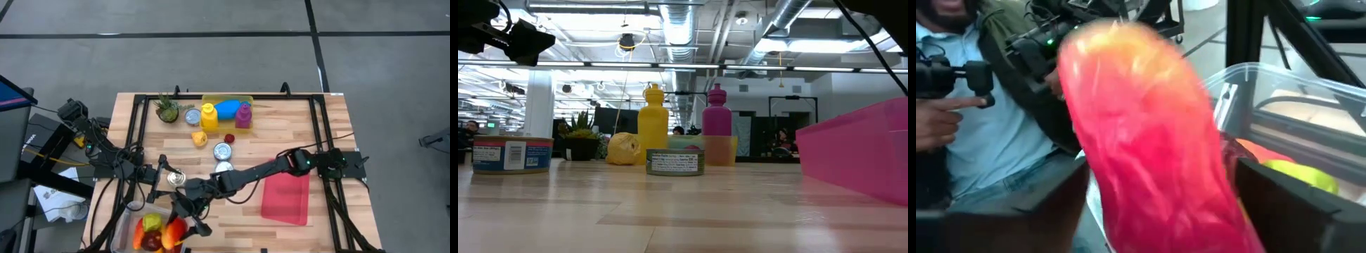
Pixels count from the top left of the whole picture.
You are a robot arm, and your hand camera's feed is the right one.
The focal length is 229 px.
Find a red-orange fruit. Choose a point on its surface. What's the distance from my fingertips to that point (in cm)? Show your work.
Where the fingertips would meet: pixel (1163, 166), depth ~ 10.9 cm
Red-orange fruit: pixel (1148, 133), depth ~ 9.1 cm
Ahead = object depth - fingertip depth = 9.1 - 10.9 = -1.8 cm
Right of the fingertips ~ -0.8 cm
Down from the fingertips ~ -1.6 cm
Straight-line distance = sqrt(ahead**2 + right**2 + down**2) = sqrt((-1.8)**2 + (-0.8)**2 + (-1.6)**2) = 2.5 cm
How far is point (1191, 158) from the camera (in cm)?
9.0
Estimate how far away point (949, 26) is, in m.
0.479
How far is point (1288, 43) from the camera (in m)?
0.258
